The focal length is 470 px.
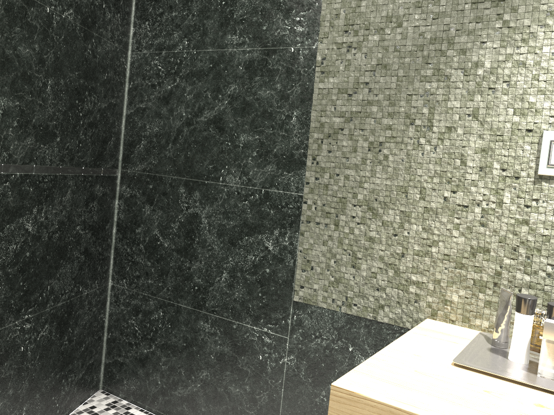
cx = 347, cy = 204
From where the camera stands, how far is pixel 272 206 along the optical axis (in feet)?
6.02

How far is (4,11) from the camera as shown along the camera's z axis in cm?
144

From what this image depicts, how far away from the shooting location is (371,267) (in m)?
1.63

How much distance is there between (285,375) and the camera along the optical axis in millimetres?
1803

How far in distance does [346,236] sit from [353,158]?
279 mm

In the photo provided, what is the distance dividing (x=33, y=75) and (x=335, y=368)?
4.76ft

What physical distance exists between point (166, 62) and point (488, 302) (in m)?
1.68

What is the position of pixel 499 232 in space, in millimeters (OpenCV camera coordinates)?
(462, 87, 1441)

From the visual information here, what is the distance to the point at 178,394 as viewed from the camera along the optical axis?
2.06m

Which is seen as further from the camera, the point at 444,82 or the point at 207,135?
the point at 207,135

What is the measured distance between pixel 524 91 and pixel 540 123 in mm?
110

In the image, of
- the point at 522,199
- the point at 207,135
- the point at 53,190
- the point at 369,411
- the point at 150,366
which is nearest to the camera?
the point at 369,411

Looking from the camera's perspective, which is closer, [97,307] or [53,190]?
[53,190]

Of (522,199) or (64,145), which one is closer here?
(522,199)

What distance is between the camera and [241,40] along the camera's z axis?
1908 mm

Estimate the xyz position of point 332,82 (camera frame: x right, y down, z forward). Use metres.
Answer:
(-0.06, -0.44, 1.71)

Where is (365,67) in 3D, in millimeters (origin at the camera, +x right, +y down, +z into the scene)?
(64, -475, 1649)

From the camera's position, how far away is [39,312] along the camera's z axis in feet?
5.79

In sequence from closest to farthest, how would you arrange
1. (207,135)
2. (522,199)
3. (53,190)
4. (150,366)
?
(522,199), (53,190), (207,135), (150,366)

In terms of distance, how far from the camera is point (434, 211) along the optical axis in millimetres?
1533

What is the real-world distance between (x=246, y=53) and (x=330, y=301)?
103 centimetres

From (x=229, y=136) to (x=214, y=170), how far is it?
157 mm

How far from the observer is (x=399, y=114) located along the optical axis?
159 cm
